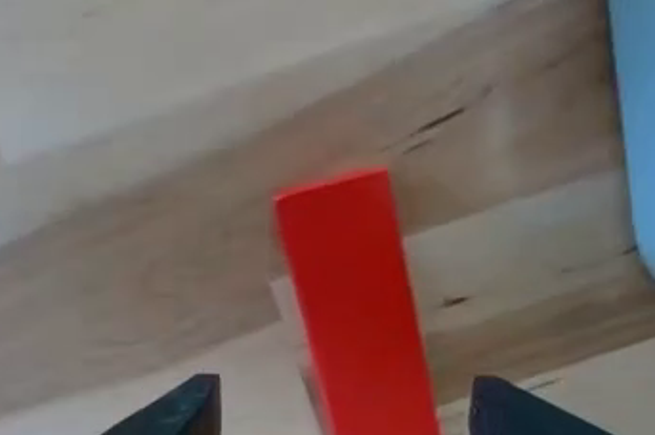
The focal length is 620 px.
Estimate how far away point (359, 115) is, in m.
0.139
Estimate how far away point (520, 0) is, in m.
0.133
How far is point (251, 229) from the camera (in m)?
0.145
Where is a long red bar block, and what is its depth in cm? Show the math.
Position in the image: (340, 235)
Edges: (312, 349), (417, 328)
Apparent span = √((417 − 312)² + (349 − 328)²) = 107 px
Physical span ≈ 2.4 cm
Distance = focal length × physical span ÷ apparent span = 620 × 2.4 ÷ 107 = 13.9 cm
